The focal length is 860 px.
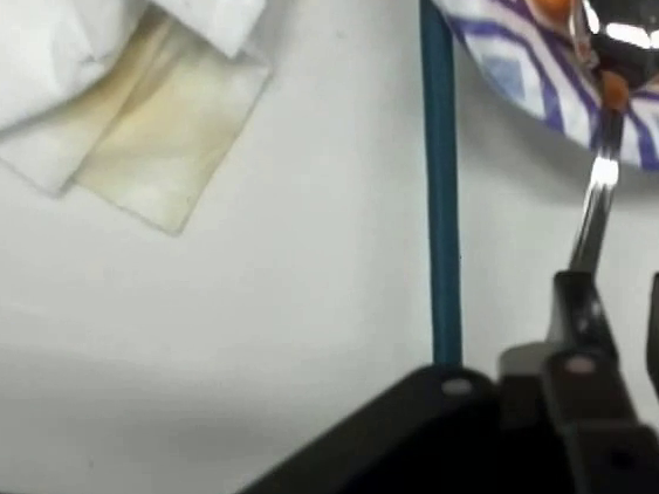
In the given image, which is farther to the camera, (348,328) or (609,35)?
(348,328)

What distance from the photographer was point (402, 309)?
0.272 meters

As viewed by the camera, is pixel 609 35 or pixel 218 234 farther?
pixel 218 234

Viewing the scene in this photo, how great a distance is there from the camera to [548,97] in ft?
0.694

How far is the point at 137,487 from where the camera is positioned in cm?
29.9

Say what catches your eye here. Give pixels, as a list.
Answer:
- blue-green cable (444, 206)

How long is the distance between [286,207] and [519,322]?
8.2 cm

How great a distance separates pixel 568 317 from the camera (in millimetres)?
144

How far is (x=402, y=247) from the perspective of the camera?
0.266m

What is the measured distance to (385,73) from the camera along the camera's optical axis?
0.823ft

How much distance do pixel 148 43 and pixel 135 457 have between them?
0.134m

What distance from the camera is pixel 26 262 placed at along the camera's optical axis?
279 mm

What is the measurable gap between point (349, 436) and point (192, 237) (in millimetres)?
169

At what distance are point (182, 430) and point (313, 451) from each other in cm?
19.2

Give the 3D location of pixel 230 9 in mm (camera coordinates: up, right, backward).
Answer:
(62, -25, -231)

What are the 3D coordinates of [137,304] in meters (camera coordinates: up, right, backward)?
(-0.018, -0.058, -0.279)

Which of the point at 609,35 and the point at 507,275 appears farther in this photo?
the point at 507,275

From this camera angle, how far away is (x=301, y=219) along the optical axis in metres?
0.266
